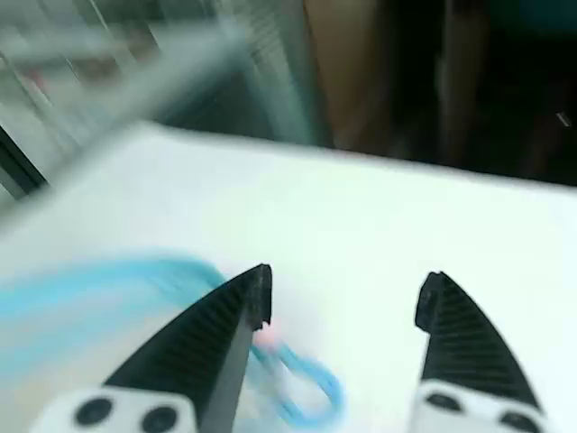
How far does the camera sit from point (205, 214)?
1.511ft

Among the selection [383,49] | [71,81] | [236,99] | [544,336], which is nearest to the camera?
[544,336]

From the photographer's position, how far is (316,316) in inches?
13.50

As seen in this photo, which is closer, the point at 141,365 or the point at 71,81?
the point at 141,365

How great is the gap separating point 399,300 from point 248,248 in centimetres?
15.8

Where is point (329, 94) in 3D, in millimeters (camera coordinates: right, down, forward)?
(84, -320, 1064)

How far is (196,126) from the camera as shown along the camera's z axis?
0.778 m

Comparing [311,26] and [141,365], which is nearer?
[141,365]

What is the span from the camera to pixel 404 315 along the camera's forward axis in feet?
1.075

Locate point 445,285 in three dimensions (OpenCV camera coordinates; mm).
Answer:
(43, 20, 118)

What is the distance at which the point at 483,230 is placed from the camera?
36.8 centimetres

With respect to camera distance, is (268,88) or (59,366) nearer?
(59,366)

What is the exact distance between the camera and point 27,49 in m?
0.532

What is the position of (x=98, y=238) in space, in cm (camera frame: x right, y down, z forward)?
(-22.8, 2.5, 46.8)

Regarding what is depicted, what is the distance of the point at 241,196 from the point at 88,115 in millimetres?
317

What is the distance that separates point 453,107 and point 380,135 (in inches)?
15.59

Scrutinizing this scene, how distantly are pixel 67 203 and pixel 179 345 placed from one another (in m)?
0.512

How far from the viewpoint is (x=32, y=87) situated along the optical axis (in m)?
0.548

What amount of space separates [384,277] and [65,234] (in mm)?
376

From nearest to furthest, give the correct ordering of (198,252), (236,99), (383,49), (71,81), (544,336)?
(544,336) < (198,252) < (71,81) < (236,99) < (383,49)

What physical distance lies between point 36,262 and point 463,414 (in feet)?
1.648

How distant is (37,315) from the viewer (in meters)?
0.402

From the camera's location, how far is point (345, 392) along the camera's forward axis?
0.972 feet
